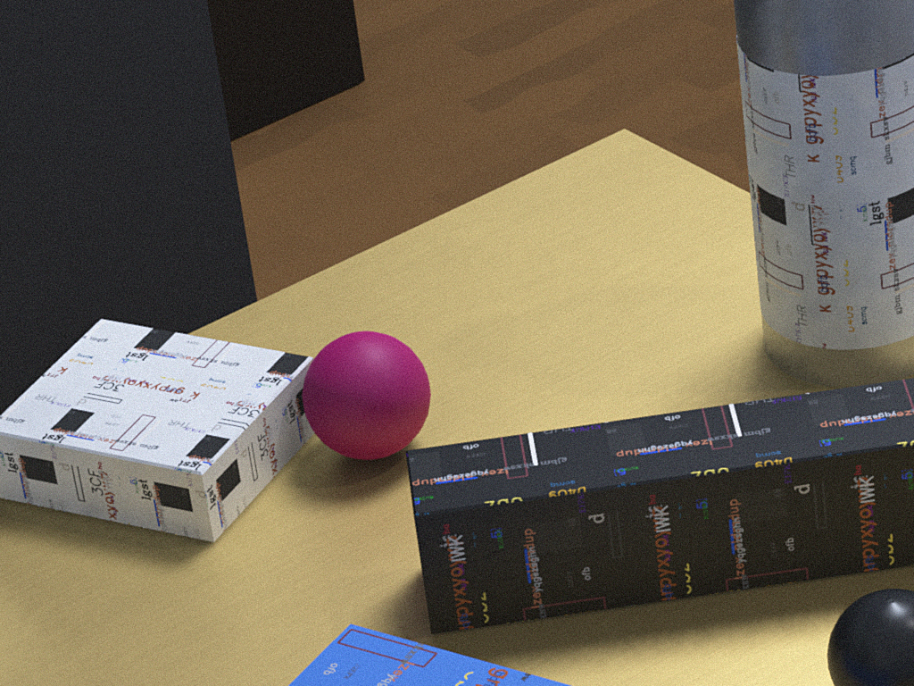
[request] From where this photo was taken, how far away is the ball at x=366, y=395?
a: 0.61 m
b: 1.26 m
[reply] b: 1.26 m
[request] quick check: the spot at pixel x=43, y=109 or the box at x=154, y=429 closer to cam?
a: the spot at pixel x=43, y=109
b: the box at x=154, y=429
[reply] b: the box at x=154, y=429
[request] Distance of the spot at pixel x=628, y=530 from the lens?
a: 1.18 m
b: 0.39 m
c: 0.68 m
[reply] a: 1.18 m
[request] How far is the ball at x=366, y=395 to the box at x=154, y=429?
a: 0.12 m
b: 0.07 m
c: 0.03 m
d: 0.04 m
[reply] b: 0.07 m
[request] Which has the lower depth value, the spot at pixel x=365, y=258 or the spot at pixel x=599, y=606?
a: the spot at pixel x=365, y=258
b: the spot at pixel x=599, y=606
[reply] b: the spot at pixel x=599, y=606
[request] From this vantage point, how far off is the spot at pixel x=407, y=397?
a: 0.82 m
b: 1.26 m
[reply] b: 1.26 m
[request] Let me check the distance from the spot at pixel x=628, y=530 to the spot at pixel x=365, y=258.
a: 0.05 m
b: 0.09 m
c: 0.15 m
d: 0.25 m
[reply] d: 0.25 m
